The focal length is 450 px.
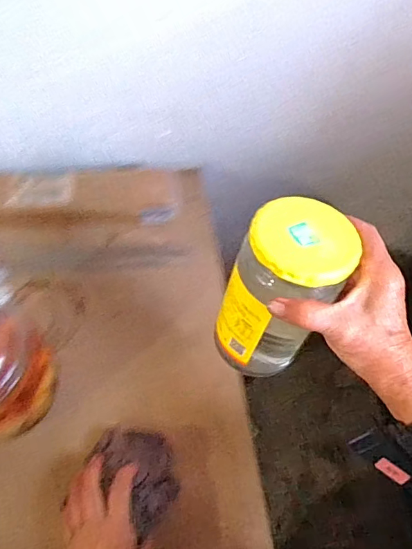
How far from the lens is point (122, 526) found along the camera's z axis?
1.430 feet

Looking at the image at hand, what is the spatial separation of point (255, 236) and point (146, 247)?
34.6 cm

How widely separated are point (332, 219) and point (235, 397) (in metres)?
0.289

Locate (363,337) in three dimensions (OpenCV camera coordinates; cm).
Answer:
(11.2, 4.6, 33.6)

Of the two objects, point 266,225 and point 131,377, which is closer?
point 266,225

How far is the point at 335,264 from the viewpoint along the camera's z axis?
345 millimetres

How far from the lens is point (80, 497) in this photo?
0.450 meters

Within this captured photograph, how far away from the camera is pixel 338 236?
14.20 inches

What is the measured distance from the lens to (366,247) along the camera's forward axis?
0.358 metres

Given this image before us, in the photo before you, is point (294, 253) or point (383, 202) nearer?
point (294, 253)

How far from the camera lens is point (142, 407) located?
560mm

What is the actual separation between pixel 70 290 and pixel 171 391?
0.679 feet

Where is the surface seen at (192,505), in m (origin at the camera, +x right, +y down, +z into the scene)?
(-0.016, 0.258, 0.488)

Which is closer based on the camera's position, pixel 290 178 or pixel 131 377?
pixel 131 377

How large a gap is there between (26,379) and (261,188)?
57.5 centimetres

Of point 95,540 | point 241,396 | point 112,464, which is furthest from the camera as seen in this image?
point 241,396

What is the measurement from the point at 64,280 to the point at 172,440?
0.914ft

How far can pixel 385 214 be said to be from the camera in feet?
2.848

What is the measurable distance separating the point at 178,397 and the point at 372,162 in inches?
21.40

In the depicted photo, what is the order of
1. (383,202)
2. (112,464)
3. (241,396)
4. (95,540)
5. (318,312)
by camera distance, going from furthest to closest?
(383,202) > (241,396) > (112,464) > (95,540) > (318,312)

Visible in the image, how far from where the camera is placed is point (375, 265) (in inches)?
13.71

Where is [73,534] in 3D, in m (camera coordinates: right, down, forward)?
(-0.136, 0.268, 0.437)

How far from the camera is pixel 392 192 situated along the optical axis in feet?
2.773
